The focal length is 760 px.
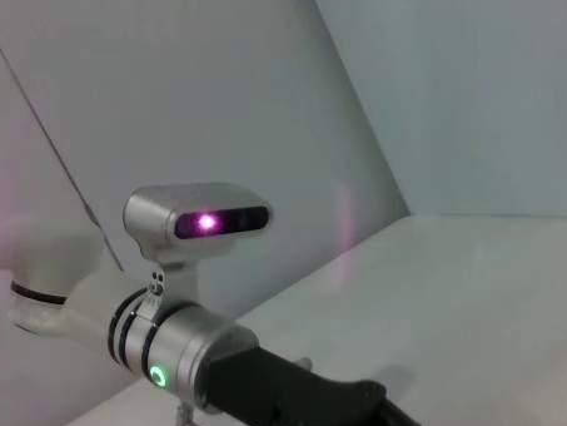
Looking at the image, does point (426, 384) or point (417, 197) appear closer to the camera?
point (426, 384)

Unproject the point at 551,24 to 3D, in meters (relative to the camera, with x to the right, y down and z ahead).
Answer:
(0.232, -0.164, 0.648)

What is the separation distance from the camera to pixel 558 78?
2.192 ft

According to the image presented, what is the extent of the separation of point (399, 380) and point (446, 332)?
0.068 m

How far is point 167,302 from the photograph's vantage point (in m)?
0.504

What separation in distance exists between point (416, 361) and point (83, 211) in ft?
1.397

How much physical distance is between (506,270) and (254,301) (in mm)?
343

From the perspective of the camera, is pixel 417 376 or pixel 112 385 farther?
pixel 112 385

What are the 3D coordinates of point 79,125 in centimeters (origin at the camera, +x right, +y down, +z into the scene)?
(-22.0, -9.4, 84.6)

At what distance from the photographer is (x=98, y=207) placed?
0.857 meters

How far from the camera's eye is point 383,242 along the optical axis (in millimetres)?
934

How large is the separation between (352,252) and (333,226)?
0.168ft

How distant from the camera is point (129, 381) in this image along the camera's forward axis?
2.876 feet

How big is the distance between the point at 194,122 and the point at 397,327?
1.193 feet

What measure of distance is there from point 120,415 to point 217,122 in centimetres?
34.7

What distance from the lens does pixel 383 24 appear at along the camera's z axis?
837mm

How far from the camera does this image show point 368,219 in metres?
0.995

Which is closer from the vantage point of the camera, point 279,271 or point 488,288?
point 488,288

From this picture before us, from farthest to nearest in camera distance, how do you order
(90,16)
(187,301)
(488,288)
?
(90,16) > (488,288) > (187,301)

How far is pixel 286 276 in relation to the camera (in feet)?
3.124

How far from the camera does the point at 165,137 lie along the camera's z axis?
2.900 feet

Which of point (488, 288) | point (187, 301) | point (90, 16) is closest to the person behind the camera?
point (187, 301)

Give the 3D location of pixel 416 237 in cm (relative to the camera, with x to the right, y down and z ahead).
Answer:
(15.9, 2.9, 89.7)
